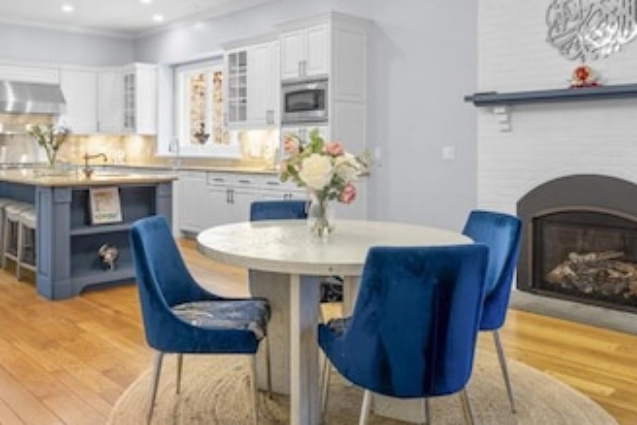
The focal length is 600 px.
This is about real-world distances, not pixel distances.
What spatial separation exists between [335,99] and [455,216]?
151cm

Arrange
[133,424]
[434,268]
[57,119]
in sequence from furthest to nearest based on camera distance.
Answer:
[57,119] > [133,424] > [434,268]

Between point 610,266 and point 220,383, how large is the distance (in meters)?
2.90

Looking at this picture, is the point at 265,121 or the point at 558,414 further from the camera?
the point at 265,121

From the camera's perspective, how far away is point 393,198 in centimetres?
570

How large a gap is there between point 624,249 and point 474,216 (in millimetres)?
1804

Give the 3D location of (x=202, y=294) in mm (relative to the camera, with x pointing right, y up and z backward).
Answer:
(-558, -380, -2903)

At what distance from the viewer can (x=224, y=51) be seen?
7.07 m

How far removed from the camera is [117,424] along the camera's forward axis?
8.56 ft

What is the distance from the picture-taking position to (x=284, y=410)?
279cm

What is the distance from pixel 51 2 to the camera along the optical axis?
701 cm

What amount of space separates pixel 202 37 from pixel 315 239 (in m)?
5.92

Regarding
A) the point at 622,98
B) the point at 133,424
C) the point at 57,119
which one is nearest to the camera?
the point at 133,424

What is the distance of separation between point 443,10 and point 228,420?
392 cm

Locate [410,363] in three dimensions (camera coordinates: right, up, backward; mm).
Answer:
(292, -479, -2031)

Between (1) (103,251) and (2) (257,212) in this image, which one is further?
(1) (103,251)

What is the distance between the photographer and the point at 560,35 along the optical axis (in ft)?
14.5

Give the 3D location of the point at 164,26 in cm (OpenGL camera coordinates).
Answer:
(-225, 271, -836)

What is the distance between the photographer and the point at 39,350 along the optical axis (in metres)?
3.46

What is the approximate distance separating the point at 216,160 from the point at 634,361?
5690mm

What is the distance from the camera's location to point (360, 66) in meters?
5.75

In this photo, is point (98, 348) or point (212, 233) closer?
point (212, 233)

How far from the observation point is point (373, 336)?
205 centimetres
